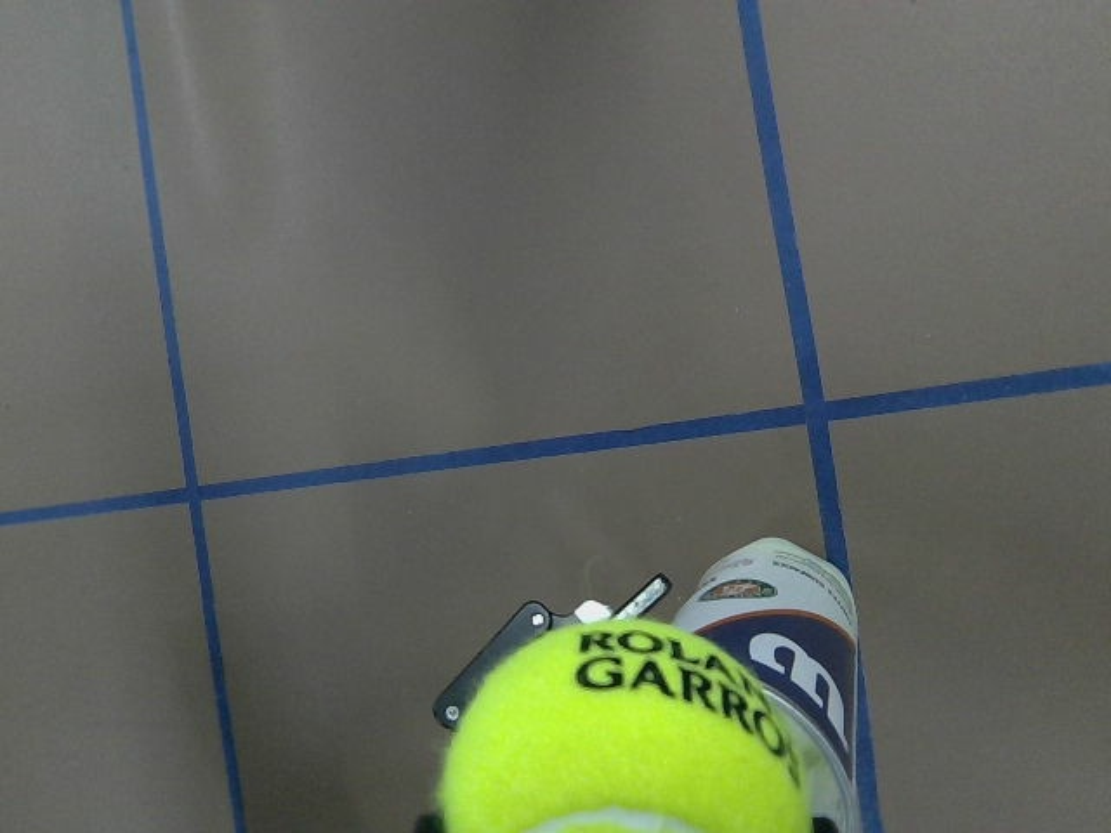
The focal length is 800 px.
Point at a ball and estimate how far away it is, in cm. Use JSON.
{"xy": [615, 728], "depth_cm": 13.1}
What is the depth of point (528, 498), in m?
0.45
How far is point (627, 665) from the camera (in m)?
0.14
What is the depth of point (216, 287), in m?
0.52
